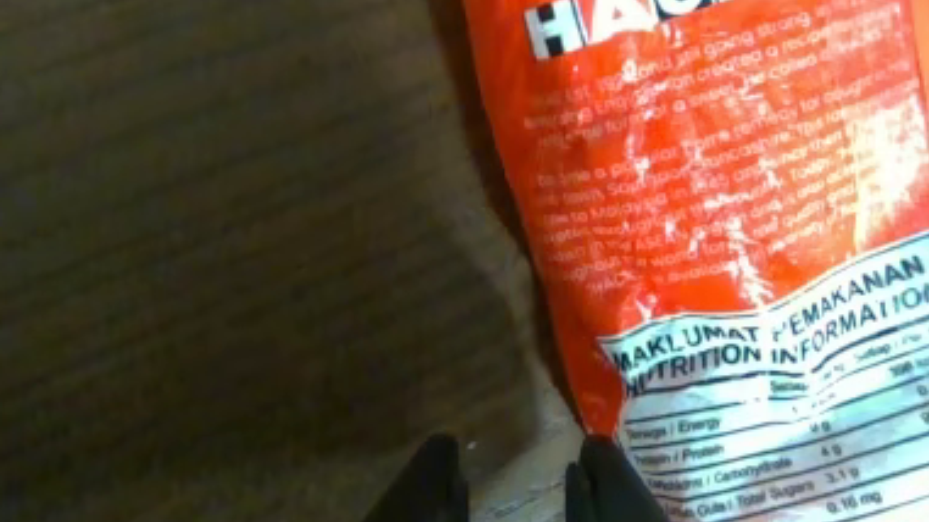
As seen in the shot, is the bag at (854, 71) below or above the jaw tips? above
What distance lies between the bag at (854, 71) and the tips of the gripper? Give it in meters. 0.063
